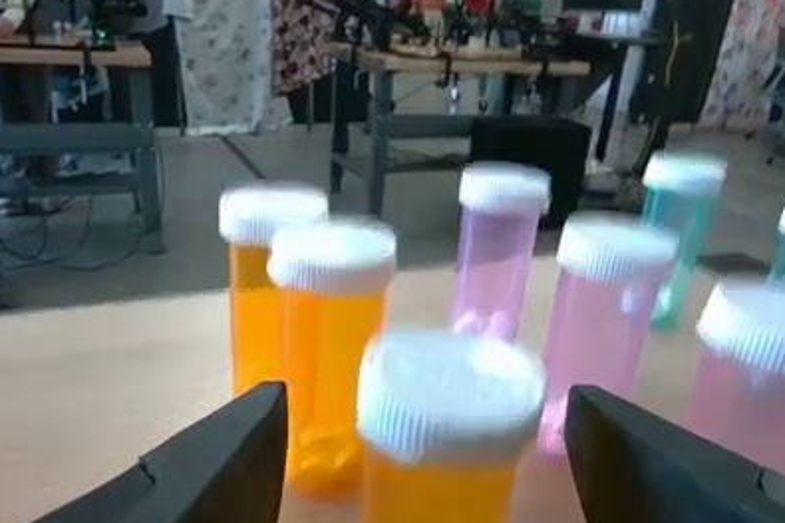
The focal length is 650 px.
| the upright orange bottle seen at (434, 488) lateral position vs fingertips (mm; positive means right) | -3 |
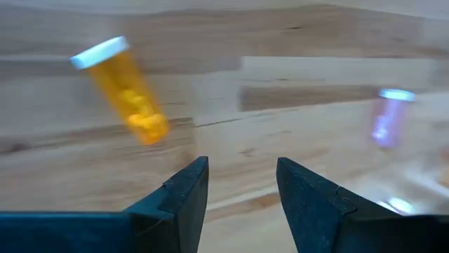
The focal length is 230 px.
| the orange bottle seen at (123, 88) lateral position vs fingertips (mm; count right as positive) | -74 |
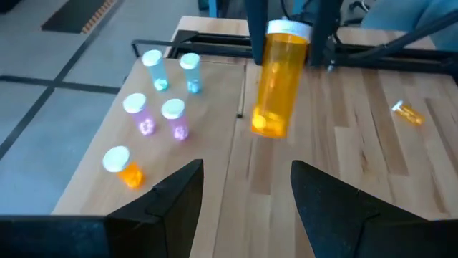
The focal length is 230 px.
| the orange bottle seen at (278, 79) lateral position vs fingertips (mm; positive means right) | +16 |
